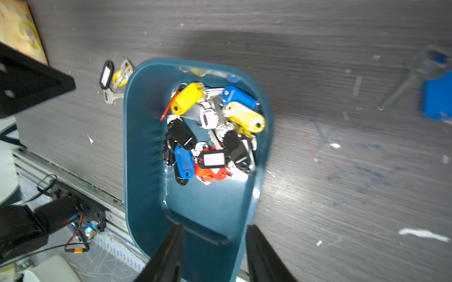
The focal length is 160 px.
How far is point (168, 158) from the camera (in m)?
0.235
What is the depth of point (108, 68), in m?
0.274
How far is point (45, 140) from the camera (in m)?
0.423
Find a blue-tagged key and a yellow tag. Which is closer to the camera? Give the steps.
Blue-tagged key: at (184, 160), depth: about 22.2 cm
Yellow tag: at (240, 114), depth: about 17.5 cm
Comparison: 17.5 < 22.2
Closer: yellow tag
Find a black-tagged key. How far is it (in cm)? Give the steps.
Position in the image: (179, 130)
Edge pixels: (170, 121), (194, 147)
Size in pixels = sqrt((194 - 170)^2 + (147 - 121)^2) = 35 px
Physical size: about 4.7 cm
Depth = focal length * physical size / size in pixels = 160 * 4.7 / 35 = 21.5 cm
